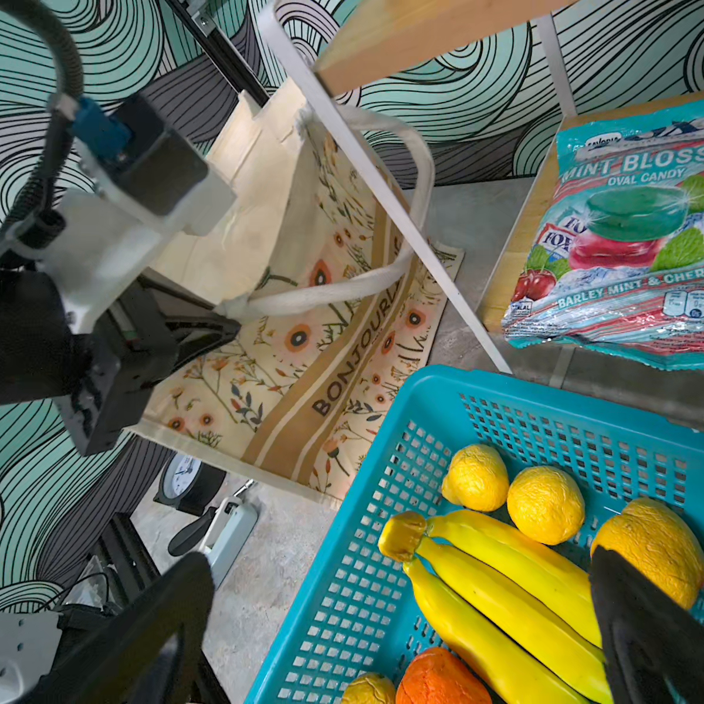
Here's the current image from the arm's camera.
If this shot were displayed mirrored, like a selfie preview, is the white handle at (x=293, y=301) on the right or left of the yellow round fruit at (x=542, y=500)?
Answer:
right
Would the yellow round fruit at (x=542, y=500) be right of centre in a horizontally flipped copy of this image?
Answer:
no
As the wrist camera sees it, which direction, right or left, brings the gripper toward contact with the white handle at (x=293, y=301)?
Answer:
left
